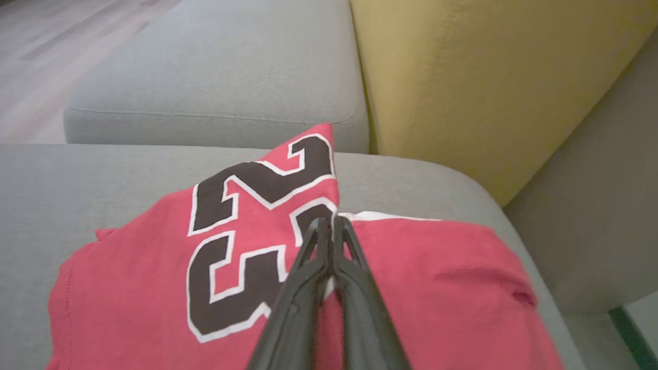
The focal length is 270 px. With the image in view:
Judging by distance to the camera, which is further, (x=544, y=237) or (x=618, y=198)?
(x=544, y=237)

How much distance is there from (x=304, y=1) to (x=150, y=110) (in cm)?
71.2

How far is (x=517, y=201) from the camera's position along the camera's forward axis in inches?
22.81

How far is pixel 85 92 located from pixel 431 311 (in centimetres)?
64.6

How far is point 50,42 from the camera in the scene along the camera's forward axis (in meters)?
1.502

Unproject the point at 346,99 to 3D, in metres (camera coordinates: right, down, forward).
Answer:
(0.033, -0.161, 0.529)

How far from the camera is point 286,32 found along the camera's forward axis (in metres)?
0.705

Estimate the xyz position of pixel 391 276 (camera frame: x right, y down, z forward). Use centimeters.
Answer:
(4.6, 6.7, 19.5)

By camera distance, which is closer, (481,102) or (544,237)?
(481,102)

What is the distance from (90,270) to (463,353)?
0.822ft

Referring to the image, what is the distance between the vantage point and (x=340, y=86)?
1.828 ft

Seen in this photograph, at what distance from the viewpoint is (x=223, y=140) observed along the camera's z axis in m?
0.464

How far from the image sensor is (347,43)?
2.408ft

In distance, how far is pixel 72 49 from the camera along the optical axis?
1454 mm

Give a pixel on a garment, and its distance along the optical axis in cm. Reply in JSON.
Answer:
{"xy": [139, 271], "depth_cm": 15.6}

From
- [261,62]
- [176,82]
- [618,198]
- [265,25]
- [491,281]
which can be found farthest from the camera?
[265,25]

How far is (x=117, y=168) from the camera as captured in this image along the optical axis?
0.315 metres

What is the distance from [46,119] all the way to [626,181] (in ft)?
5.407
